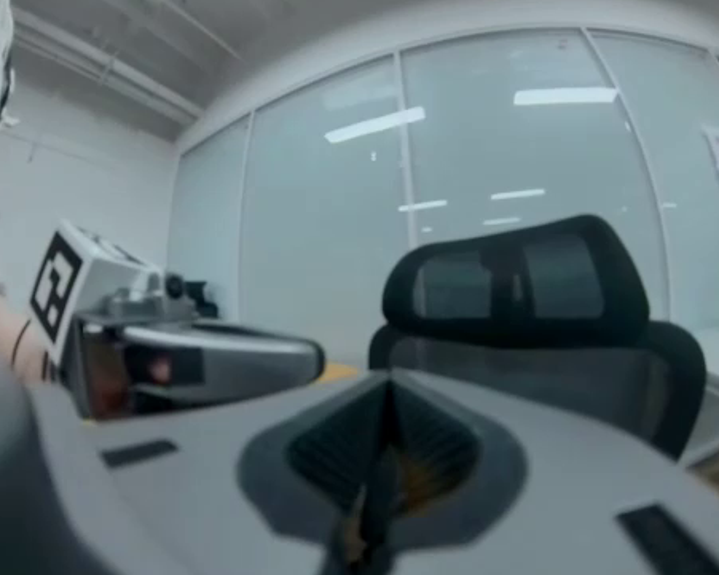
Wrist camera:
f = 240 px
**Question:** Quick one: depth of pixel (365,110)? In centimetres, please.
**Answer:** 106.2 cm

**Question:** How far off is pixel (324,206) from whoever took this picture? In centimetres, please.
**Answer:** 115.7 cm

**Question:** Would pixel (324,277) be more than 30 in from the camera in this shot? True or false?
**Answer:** true

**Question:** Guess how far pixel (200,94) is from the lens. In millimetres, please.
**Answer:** 1871 mm

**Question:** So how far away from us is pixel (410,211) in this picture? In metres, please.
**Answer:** 0.975 m

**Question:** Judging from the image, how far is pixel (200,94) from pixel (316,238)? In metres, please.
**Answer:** 2.437 m

